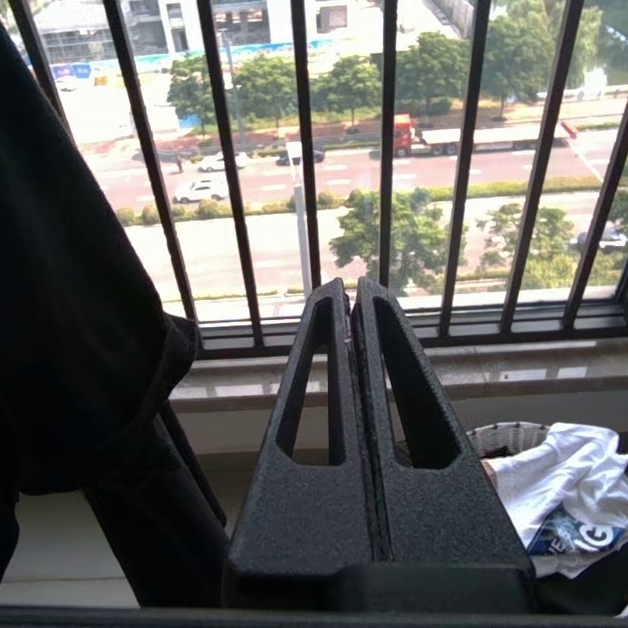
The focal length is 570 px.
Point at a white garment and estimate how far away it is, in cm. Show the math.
Location: (563, 485)
Edges: (547, 434), (606, 554)
Size in the image = √((606 - 547)² + (554 - 434)²) = 134 px
True size ≈ 20.2 cm
Depth = focal length · true size / size in the image = 570 · 20.2 / 134 = 85.9 cm
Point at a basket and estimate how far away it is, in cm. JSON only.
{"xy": [517, 437], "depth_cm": 101.9}
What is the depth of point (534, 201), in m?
1.018
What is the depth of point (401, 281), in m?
1.180
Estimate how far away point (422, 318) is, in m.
1.210
